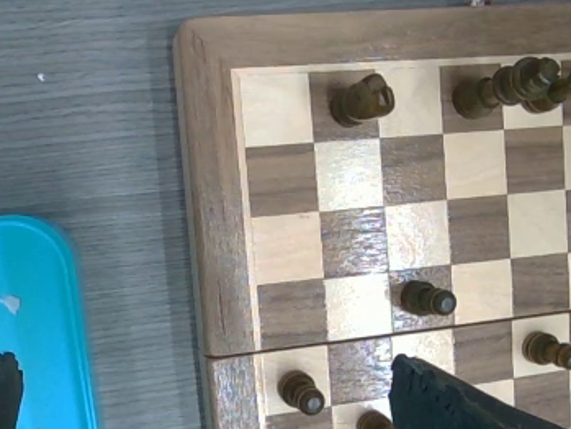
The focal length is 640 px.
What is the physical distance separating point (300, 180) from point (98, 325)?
0.363ft

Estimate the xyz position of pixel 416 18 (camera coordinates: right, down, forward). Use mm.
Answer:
(56, -84, 299)

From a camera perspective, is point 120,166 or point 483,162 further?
point 483,162

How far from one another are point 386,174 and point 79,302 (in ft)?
0.486

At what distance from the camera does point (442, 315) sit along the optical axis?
28.2cm

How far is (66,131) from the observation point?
28.0 centimetres

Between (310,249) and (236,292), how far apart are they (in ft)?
0.123

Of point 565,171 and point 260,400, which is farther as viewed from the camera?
point 565,171

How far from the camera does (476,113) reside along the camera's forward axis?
0.986ft

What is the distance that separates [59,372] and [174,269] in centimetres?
7.0

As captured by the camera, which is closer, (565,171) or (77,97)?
(77,97)

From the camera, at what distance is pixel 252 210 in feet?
0.907

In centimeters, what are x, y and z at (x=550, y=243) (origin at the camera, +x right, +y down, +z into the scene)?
(12.4, 1.4, 31.6)

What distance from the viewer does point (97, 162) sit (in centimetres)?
28.3

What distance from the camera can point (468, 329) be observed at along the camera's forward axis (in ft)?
0.998

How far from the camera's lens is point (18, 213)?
0.273 meters

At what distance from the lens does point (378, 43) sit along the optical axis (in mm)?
294

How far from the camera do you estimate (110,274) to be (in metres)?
0.284

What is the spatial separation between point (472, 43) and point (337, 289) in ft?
0.411

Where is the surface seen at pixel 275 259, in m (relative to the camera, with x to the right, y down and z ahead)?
(-0.005, 0.020, 0.279)

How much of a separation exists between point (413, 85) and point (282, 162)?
0.069m
